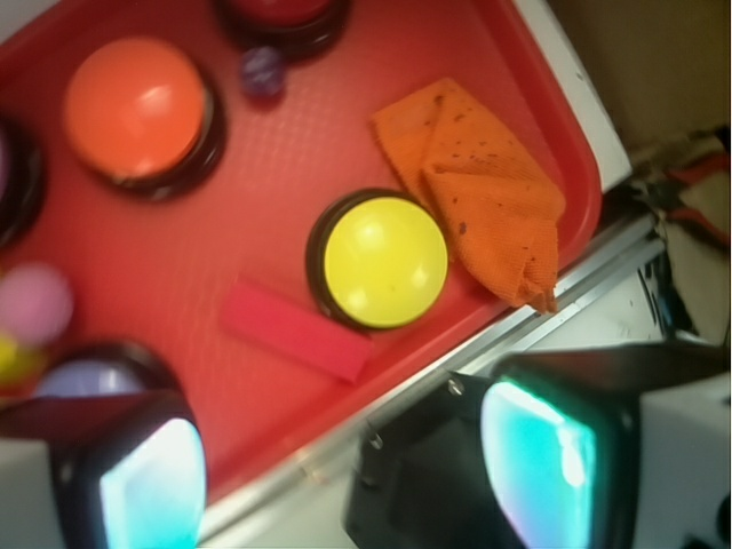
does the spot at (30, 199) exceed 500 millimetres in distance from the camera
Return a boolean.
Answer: false
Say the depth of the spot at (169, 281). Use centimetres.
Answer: roughly 23 centimetres
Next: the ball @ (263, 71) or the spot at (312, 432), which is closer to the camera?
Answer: the ball @ (263, 71)
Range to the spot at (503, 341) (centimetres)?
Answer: roughly 25 centimetres
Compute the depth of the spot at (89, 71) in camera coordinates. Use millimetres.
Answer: roughly 178 millimetres
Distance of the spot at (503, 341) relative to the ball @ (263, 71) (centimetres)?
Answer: roughly 22 centimetres
